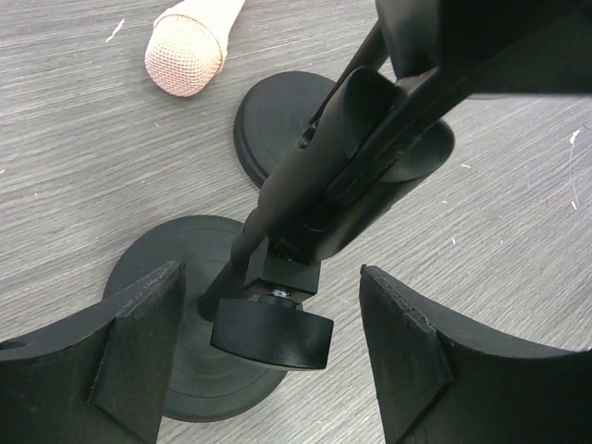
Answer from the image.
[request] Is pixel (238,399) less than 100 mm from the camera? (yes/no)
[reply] no
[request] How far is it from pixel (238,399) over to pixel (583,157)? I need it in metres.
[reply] 0.419 m
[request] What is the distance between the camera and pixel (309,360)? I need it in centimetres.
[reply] 9.3 cm
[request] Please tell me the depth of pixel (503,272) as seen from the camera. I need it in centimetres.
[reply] 32.3 cm
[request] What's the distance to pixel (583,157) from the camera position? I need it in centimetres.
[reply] 42.0 cm
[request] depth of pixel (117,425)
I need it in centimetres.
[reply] 8.4 cm
